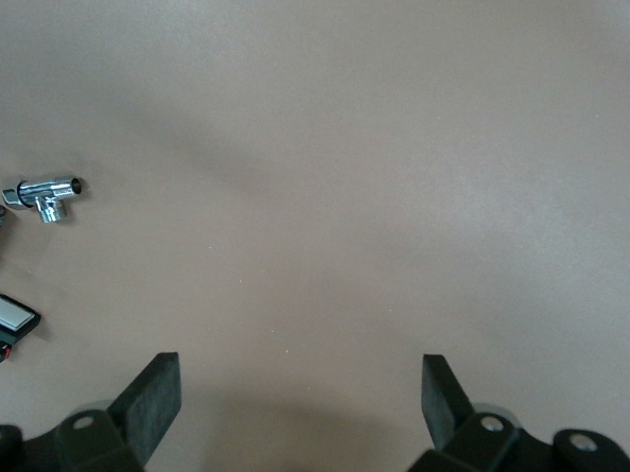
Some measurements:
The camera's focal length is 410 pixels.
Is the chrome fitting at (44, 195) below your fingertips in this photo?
No.

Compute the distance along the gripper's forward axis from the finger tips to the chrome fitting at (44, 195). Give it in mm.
Approximately 193mm.

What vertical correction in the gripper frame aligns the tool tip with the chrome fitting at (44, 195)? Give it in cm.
Up 6.8cm.

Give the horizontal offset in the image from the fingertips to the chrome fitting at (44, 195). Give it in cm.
Left 23.4cm.

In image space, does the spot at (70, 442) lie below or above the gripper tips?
Below.

